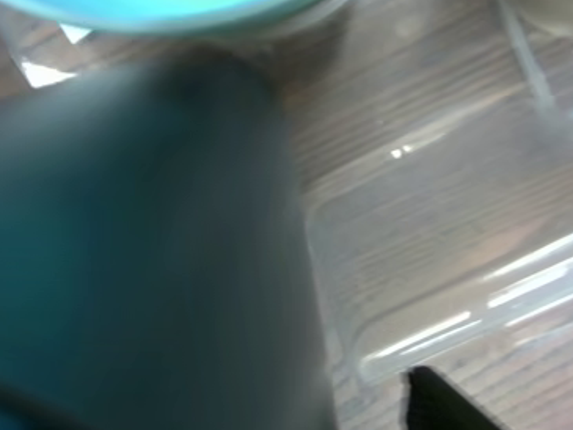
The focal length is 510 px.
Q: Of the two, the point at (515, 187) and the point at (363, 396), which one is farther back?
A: point at (363, 396)
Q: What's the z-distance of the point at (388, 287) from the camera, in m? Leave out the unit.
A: 0.221
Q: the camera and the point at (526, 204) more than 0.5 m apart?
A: no
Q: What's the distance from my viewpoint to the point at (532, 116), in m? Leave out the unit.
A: 0.196
